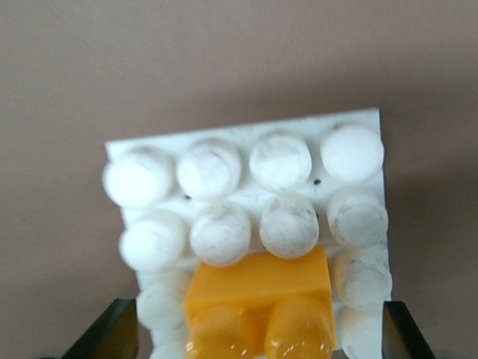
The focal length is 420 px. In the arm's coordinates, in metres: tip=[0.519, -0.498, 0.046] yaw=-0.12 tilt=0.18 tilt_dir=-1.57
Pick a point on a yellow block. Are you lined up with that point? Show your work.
Yellow block: pixel (259, 316)
Going straight down, the gripper lands at: (261, 310)
Error right in the image ≈ 0.000 m
Error up in the image ≈ 0.006 m
Image right, in the arm's axes = (cos(yaw), sin(yaw)) = (cos(-0.12), sin(-0.12)) = (0.993, -0.120)
Image up, in the arm's axes = (-sin(yaw), cos(yaw)) = (0.120, 0.993)
Move = error right × image right + error up × image up = 0.000 × (0.993, -0.120) + 0.006 × (0.120, 0.993) = (0.001, 0.006) m
Goal = tip + move = (0.519, -0.498) + (0.001, 0.006) = (0.520, -0.492) m
Length of the move = √(0.001² + 0.006²) = 0.006 m
Lined up (within 0.02 m)? 0.006 < 0.02, so yes
